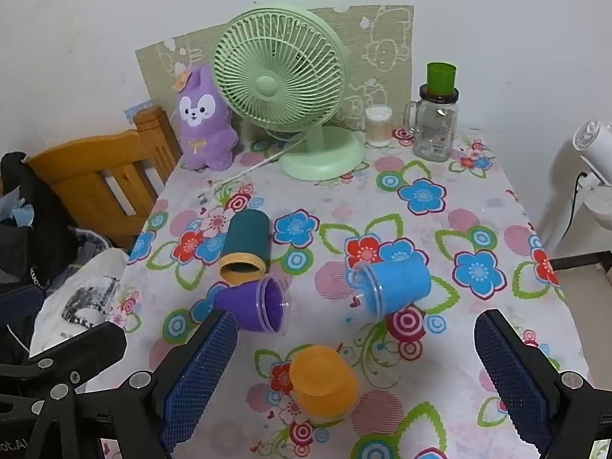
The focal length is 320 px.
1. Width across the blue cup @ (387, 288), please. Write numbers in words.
six centimetres
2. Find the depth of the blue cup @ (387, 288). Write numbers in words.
thirty-six centimetres
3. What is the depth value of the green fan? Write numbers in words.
thirty-eight centimetres
